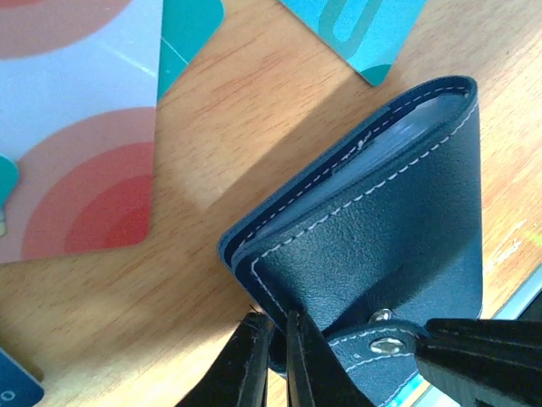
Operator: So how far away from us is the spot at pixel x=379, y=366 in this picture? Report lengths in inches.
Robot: 4.3
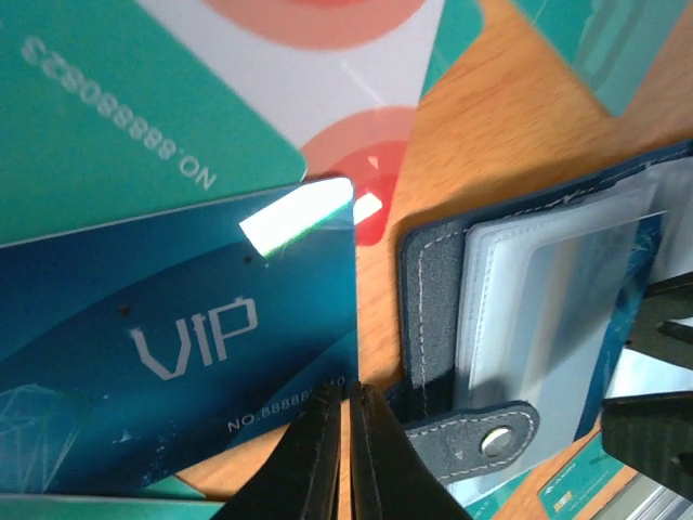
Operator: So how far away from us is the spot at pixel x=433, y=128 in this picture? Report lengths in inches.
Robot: 3.3
